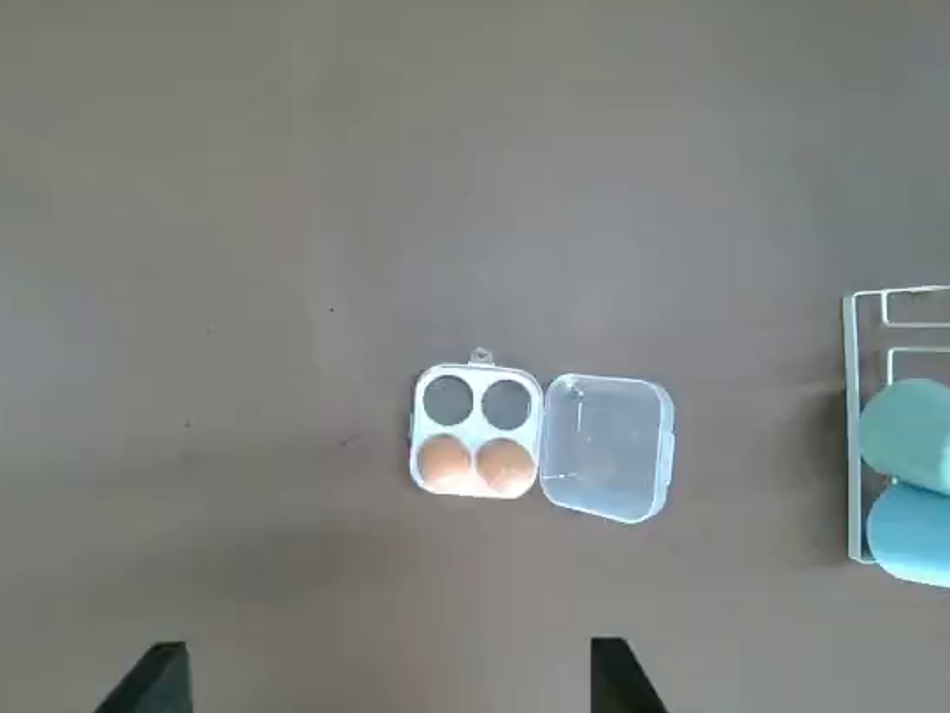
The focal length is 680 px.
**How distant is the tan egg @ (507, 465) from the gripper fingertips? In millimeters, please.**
~376 mm

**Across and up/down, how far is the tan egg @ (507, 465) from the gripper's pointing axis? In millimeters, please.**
right: 64 mm and down: 34 mm

